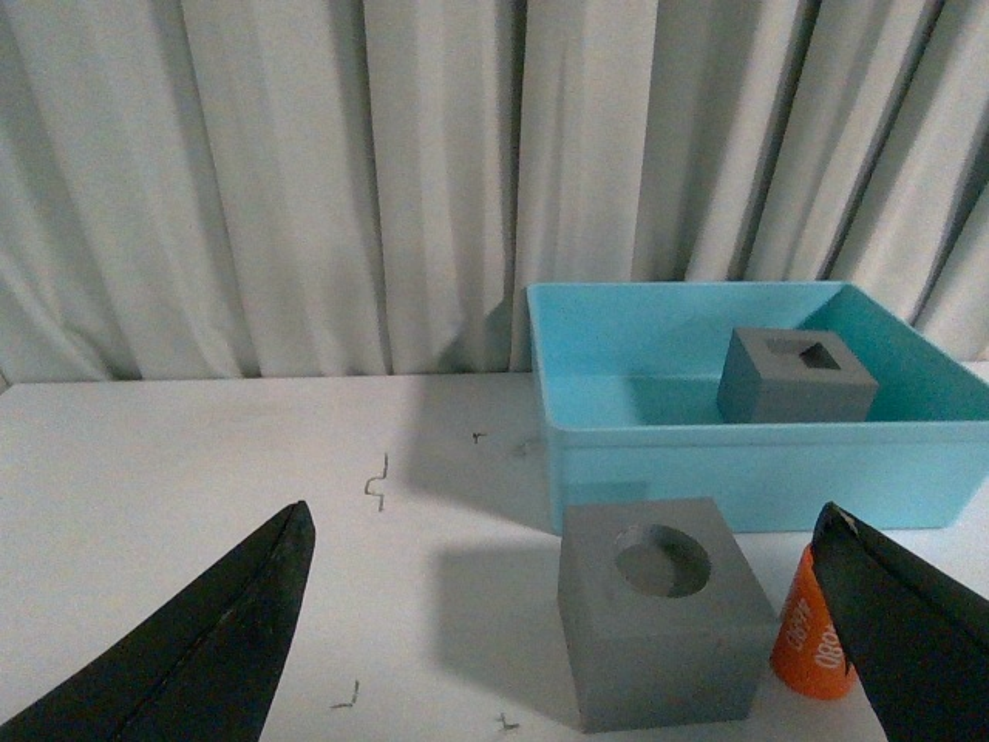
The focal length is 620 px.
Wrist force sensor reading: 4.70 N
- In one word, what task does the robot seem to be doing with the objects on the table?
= Sorting
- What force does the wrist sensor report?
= The wrist sensor reports a force of 4.70 N.
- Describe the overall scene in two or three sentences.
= A white tabletop with a few dark pen marks stands in front of a pale grey curtain. On the right is an open light-blue bin with a grey block inside, and in front of it are another grey block with a round hole and an orange cylinder with white markings. Two dark gripper fingers reach in from the lower edges.
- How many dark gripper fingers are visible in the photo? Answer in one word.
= Two
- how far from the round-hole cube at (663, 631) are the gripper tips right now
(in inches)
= 8.6
